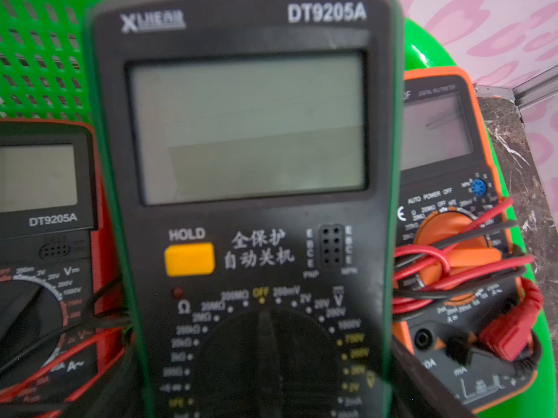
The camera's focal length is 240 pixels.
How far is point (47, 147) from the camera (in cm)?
13.5
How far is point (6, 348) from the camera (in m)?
0.11
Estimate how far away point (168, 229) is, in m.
0.06
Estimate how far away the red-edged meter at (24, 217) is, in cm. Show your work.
Actual size ~ 12.5 cm
Opposite edges: (24, 119), (24, 379)
Apparent size = 379 - 119 = 260 px
Distance from the camera = focal length * actual size / apparent size = 240 * 12.5 / 260 = 11.5 cm
